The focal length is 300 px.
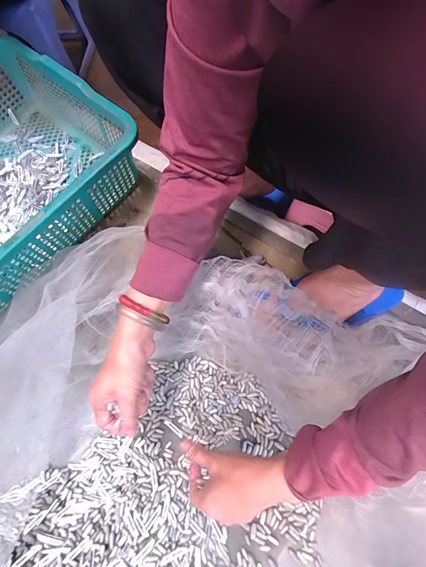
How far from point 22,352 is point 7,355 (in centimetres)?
2.5

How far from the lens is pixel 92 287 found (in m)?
0.447

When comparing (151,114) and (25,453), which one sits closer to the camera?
(151,114)

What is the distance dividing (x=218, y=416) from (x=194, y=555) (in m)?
0.160

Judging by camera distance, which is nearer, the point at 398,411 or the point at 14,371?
the point at 398,411

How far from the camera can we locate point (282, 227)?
536mm

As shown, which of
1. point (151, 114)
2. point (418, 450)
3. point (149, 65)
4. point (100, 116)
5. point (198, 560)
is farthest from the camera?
point (100, 116)

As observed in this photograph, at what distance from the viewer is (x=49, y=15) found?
28.69 inches

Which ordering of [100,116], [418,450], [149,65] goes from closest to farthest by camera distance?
[418,450] < [149,65] < [100,116]

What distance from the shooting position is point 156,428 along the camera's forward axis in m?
0.435

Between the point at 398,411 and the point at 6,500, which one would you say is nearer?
the point at 398,411

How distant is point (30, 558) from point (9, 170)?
60.4cm

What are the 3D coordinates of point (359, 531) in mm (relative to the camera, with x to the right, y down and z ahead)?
(183, 309, 372)

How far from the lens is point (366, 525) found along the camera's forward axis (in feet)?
1.212

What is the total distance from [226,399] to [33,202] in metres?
0.480

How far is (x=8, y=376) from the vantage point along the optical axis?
0.414 m

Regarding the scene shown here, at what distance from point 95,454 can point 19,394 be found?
13.2 cm

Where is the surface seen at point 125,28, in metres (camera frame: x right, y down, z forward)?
(-0.079, -0.231, 0.270)

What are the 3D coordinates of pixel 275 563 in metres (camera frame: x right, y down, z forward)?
(0.078, 0.353, 0.375)

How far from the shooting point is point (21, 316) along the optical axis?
0.441 metres

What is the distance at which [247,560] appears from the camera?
1.240 feet

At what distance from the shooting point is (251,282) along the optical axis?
407mm

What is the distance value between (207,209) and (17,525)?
1.505ft
